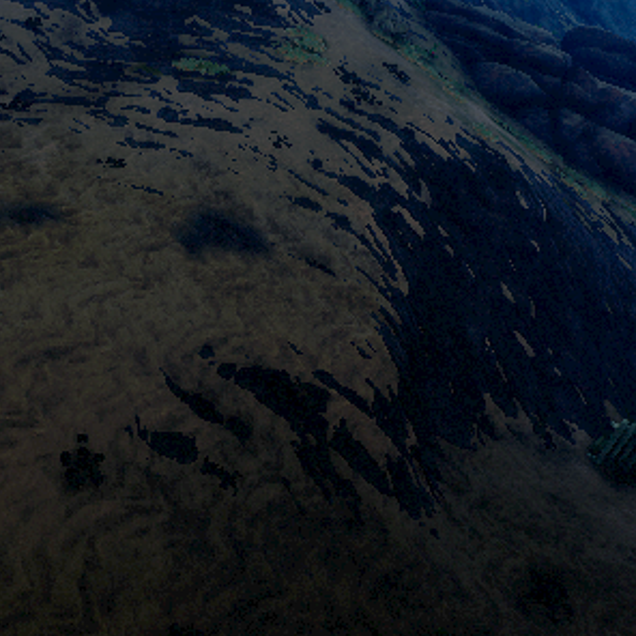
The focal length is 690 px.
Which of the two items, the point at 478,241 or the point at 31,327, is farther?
the point at 478,241

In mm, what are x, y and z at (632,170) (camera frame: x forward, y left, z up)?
(26004, -10428, 5034)

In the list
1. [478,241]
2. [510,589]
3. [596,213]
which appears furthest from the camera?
[596,213]

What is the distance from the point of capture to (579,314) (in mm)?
16880

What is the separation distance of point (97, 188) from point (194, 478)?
5.51 m

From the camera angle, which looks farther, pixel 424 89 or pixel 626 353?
pixel 424 89

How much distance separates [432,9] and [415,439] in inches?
903

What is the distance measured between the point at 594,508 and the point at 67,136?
10.8m

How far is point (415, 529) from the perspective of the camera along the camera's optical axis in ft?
27.2

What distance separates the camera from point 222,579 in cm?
619

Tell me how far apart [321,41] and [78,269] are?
39.3 feet

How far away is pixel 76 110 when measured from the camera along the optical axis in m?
12.9

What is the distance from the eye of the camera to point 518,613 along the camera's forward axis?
8.18 meters

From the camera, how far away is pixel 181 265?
30.7ft

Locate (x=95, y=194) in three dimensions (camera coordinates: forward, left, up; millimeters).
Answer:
(10129, 3447, 1898)

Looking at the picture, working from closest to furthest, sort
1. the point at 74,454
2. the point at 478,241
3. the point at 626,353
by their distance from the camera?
the point at 74,454 < the point at 478,241 < the point at 626,353

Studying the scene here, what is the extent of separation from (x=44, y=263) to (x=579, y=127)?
21.8m

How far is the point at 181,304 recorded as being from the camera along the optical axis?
28.3ft

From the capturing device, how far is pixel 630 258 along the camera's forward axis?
20233 mm

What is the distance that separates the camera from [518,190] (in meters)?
17.6

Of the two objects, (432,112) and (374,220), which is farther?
(432,112)

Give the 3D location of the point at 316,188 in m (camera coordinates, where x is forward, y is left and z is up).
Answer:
(12.72, 0.12, 2.36)

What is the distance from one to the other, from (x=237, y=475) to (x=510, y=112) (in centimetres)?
2135
